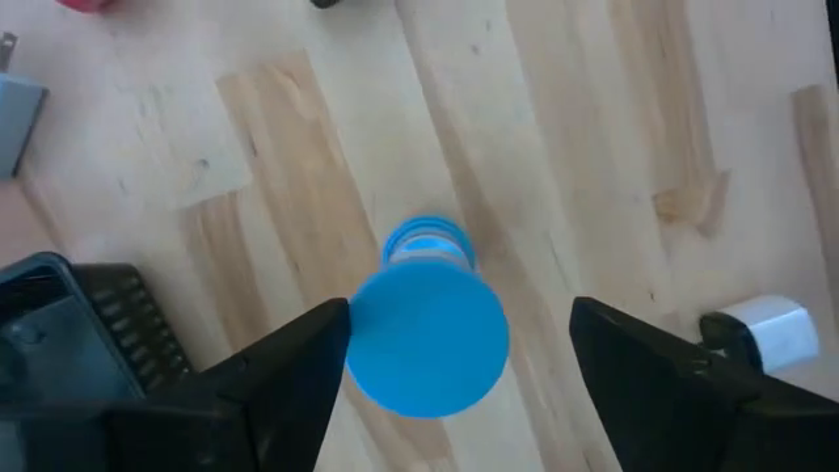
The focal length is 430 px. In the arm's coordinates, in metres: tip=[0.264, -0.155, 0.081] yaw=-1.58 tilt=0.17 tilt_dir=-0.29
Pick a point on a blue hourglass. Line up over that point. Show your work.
Blue hourglass: at (429, 315)
Going straight down, the gripper lands at: (462, 313)
Gap right in the image ≈ -0.009 m
Gap up in the image ≈ 0.000 m
Image right, in the arm's axes = (cos(yaw), sin(yaw)) = (cos(-1.58), sin(-1.58)) = (-0.009, -1.000)
Image up, in the arm's axes = (-sin(yaw), cos(yaw)) = (1.000, -0.009)
Move = gap right × image right + gap up × image up = -0.009 × (-0.009, -1.000) + 0.000 × (1.000, -0.009) = (0.000, 0.009) m
Goal = tip + move = (0.264, -0.155) + (0.000, 0.009) = (0.264, -0.146) m
Length of the move = √(0.000² + 0.009²) = 0.009 m
Already lined up (within 0.02 m)? 0.009 < 0.02, so yes
